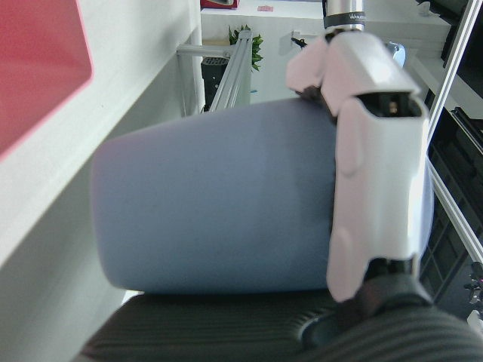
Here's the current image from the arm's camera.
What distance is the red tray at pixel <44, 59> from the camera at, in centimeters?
Approx. 33.5 centimeters.
